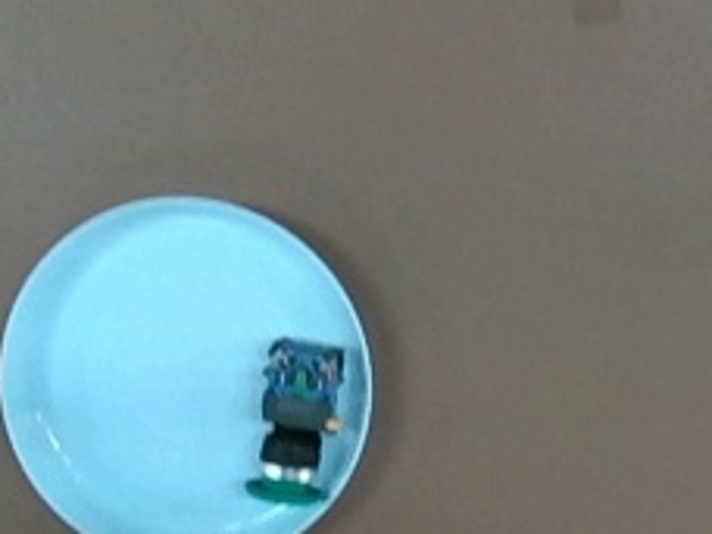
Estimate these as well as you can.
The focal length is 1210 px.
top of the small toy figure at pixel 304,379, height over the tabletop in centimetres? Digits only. 3.2
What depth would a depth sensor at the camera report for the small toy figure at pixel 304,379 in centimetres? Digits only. 58.0
